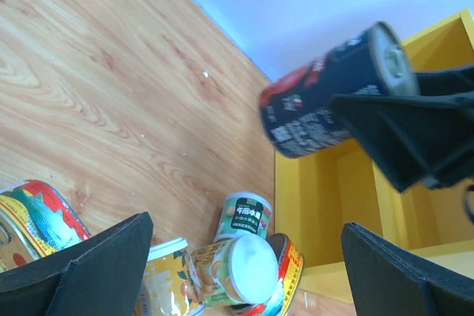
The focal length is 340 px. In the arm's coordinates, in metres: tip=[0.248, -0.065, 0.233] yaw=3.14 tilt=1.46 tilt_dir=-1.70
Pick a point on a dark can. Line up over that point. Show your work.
Dark can: pixel (368, 64)
Going straight down, the gripper lands at: (46, 293)
Error right in the image ≈ 0.060 m
Error up in the image ≈ 0.122 m
Image right, in the arm's axes = (cos(yaw), sin(yaw)) = (cos(3.14), sin(3.14)) = (-1.000, 0.002)
Image up, in the arm's axes = (-sin(yaw), cos(yaw)) = (-0.002, -1.000)
Move = error right * image right + error up * image up = 0.060 * (-1.000, 0.002) + 0.122 * (-0.002, -1.000) = (-0.060, -0.122) m
Goal = tip + move = (0.248, -0.065) + (-0.060, -0.122) = (0.188, -0.187) m
Distance to move = sqrt((-0.060)^2 + (-0.122)^2) = 0.136 m
Lined up already (within 0.02 m)? 0.136 >= 0.02, so no
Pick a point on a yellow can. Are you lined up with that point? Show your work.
Yellow can: pixel (170, 300)
Going straight down, the gripper lands at: (46, 293)
Error right in the image ≈ 0.085 m
Error up in the image ≈ 0.002 m
Image right, in the arm's axes = (cos(yaw), sin(yaw)) = (cos(3.14), sin(3.14)) = (-1.000, 0.002)
Image up, in the arm's axes = (-sin(yaw), cos(yaw)) = (-0.002, -1.000)
Move = error right * image right + error up * image up = 0.085 * (-1.000, 0.002) + 0.002 * (-0.002, -1.000) = (-0.085, -0.002) m
Goal = tip + move = (0.248, -0.065) + (-0.085, -0.002) = (0.163, -0.067) m
Distance to move = sqrt((-0.085)^2 + (-0.002)^2) = 0.085 m
Lined up (within 0.02 m)? 0.085 >= 0.02, so no
